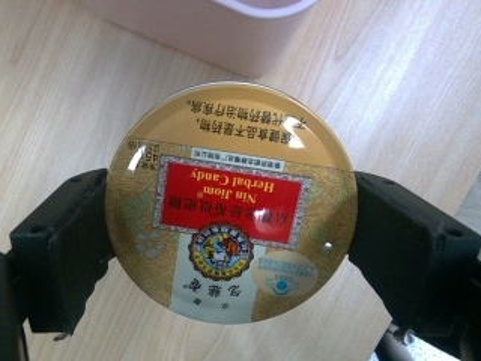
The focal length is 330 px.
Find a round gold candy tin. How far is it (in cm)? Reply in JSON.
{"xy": [230, 191], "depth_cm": 8.5}
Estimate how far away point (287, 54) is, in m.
0.234
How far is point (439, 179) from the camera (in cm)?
23.3
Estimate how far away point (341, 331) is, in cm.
25.2
